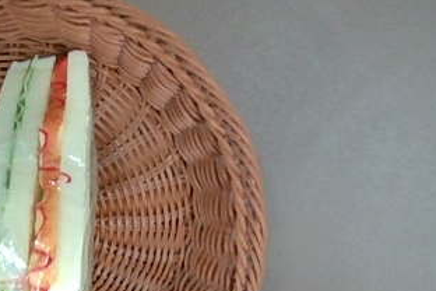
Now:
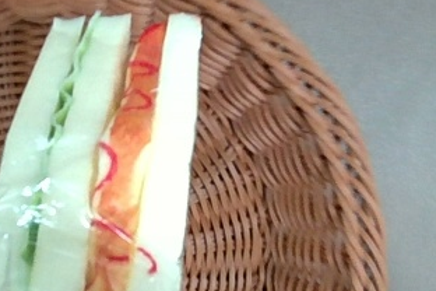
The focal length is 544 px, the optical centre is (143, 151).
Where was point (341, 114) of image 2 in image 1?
[245, 145]
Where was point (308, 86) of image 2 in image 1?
[224, 121]
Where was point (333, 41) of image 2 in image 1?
[261, 86]
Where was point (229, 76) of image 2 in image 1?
[172, 103]
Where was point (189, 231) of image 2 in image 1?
[129, 213]
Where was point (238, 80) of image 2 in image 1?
[178, 108]
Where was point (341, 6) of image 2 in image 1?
[271, 61]
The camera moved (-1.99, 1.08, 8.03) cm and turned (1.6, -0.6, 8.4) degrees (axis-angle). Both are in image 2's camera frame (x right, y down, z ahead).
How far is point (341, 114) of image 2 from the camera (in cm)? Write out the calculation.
Match in image 1: (245, 145)
Lens distortion: small
With the camera's turn undone = (245, 145) rotated by (-1.6, 0.6, -8.4) degrees = (250, 145)
Disparity in x = 250 - 341 = -91 px
Pixels from centre = 250 - 143 = 107 px
Depth = (focal length × move right - pixels from centre × move ahead) / disparity = (544 × (-1.99) - 107 × 8.03) / (-91) = (-1082.56 - 859.21) / (-91) = -1941.77 / (-91) = 21.3 cm
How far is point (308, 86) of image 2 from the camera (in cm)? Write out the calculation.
Match in image 1: (224, 121)
Lens distortion: small
With the camera's turn undone = (224, 121) rotated by (-1.6, 0.6, -8.4) degrees = (226, 124)
Disparity in x = 226 - 308 = -82 px
Pixels from centre = 226 - 143 = 83 px
Depth = (focal length × move right - pixels from centre × move ahead) / disparity = (544 × (-1.99) - 83 × 8.03) / (-82) = (-1082.56 - 666.49) / (-82) = -1749.05 / (-82) = 21.3 cm
